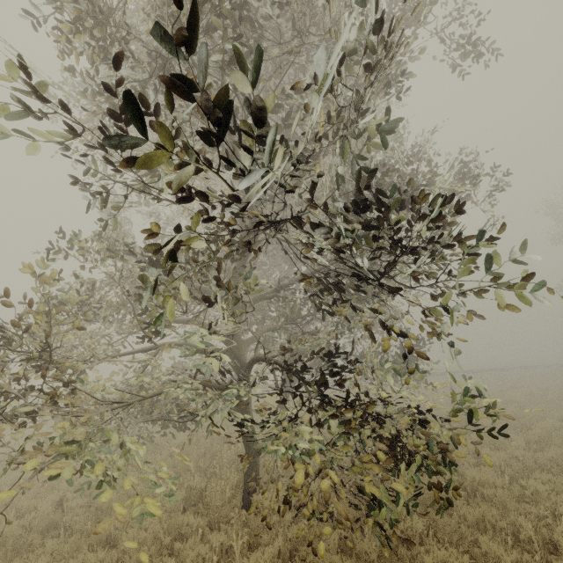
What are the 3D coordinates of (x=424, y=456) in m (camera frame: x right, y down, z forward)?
(1.87, 2.29, 3.68)

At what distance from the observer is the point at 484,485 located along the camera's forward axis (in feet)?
23.4

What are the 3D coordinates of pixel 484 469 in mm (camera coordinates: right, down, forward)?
(5484, 5079, 7613)

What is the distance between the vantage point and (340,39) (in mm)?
798

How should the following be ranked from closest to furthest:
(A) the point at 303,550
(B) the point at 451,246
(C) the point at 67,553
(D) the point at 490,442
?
1. (B) the point at 451,246
2. (A) the point at 303,550
3. (C) the point at 67,553
4. (D) the point at 490,442

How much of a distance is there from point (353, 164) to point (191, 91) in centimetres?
164

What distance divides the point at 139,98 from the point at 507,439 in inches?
593

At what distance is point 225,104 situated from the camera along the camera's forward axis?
130 cm

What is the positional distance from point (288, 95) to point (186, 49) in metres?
4.02

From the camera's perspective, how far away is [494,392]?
2023 cm

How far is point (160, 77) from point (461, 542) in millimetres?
7574

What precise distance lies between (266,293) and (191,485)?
17.9ft

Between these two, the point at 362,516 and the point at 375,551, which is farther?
the point at 362,516

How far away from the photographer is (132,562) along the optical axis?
458cm

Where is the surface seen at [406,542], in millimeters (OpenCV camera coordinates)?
(1853, 3855, 4160)

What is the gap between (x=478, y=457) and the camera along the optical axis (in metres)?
9.34

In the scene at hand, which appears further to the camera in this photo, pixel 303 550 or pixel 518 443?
pixel 518 443

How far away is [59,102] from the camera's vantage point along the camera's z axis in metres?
1.76

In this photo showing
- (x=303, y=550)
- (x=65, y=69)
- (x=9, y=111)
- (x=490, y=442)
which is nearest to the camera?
(x=9, y=111)

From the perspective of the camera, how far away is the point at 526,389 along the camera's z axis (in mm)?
19406

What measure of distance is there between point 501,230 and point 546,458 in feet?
32.7

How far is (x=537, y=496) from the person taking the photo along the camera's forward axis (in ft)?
20.4

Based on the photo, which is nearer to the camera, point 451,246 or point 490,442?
point 451,246
